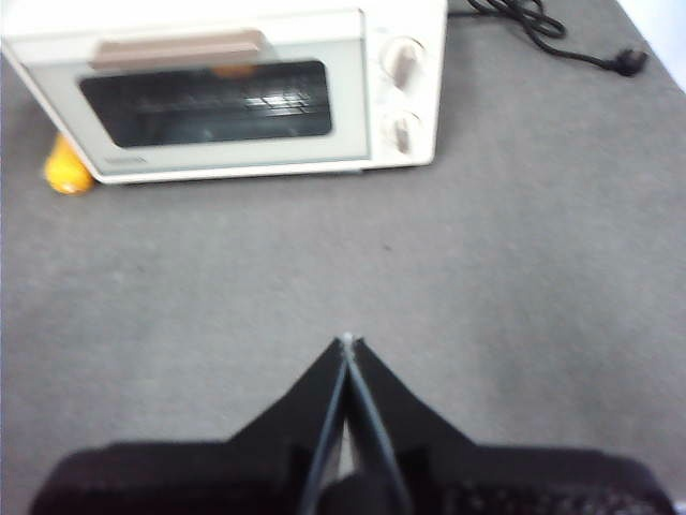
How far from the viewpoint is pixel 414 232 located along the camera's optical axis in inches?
19.40

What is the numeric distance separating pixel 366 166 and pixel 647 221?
288 mm

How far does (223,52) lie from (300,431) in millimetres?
353

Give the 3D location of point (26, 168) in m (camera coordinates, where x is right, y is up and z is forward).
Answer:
(-0.382, 0.102, 0.570)

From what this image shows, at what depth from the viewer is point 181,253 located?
1.611 ft

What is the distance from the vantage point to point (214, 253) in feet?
1.60

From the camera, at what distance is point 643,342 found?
415 mm

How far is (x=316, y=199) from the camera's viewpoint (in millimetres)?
523

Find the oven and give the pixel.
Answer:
(232, 90)

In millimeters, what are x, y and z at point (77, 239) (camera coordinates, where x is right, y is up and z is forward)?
(-286, 17, 507)

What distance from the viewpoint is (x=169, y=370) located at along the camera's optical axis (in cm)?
42.3

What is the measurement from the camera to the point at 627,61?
0.59 meters

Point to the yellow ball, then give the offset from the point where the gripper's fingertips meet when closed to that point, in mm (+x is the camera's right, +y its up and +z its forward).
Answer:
[66,170], offset (-302, 117, 382)

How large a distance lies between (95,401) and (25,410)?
61 millimetres

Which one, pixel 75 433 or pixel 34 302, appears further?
pixel 34 302

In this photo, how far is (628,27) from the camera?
65.9 centimetres

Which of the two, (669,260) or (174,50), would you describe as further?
(669,260)

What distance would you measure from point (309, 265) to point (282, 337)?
0.259 feet

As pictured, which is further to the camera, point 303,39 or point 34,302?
point 34,302
